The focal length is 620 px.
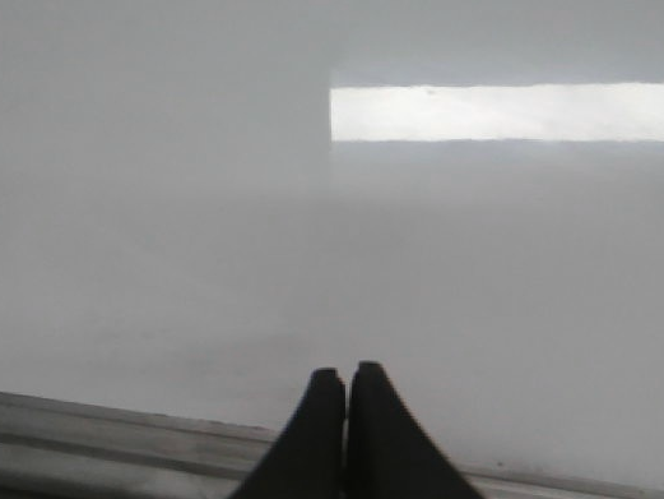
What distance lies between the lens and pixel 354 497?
104 millimetres

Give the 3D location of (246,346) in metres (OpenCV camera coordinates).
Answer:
(-0.029, 0.033, 0.216)

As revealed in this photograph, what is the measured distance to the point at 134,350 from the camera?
0.22 m

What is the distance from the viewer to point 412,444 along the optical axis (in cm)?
8.7

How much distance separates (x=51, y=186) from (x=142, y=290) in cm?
4.9

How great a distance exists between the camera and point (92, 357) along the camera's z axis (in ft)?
0.72

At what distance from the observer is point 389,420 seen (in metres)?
0.09

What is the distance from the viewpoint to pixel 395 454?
83 millimetres

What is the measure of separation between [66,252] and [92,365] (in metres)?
0.04

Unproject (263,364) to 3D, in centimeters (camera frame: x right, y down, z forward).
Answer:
(-2.4, 4.0, 21.7)

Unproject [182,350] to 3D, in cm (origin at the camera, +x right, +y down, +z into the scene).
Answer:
(-5.1, 3.5, 21.7)

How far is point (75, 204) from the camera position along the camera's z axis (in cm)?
21.9

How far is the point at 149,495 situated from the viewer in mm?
215

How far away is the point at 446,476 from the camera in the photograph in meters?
0.08
